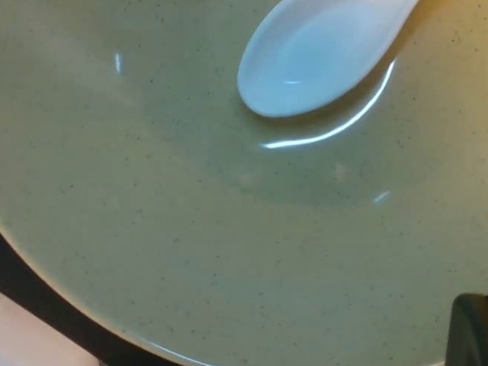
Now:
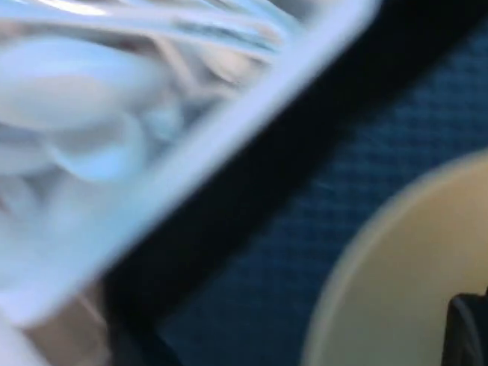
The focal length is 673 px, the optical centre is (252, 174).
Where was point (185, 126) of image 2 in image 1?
out of view
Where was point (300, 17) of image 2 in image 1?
out of view
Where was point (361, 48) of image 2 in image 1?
out of view
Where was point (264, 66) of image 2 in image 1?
out of view
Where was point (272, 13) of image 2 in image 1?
out of view
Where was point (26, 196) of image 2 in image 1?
out of view
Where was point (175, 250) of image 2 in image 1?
out of view
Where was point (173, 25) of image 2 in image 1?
out of view
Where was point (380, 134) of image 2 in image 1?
out of view
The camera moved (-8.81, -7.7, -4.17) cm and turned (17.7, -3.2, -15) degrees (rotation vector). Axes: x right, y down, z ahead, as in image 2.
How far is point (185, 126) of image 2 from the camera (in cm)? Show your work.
Same point in image 1: out of view, so can't triangulate
Depth by eye: about 30.1 cm
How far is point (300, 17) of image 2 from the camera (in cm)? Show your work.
Same point in image 1: out of view, so can't triangulate
Depth by eye: about 31.6 cm
